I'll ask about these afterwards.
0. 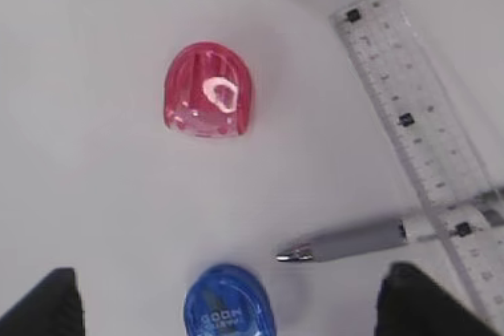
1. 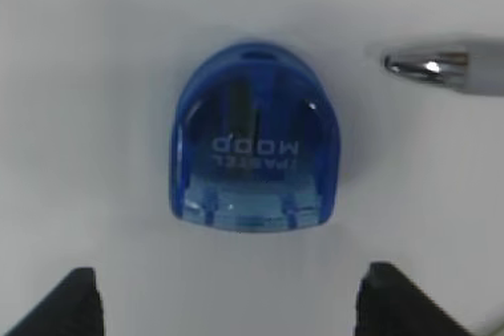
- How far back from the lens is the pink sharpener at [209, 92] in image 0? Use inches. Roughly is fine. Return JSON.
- {"estimate_in": 11}
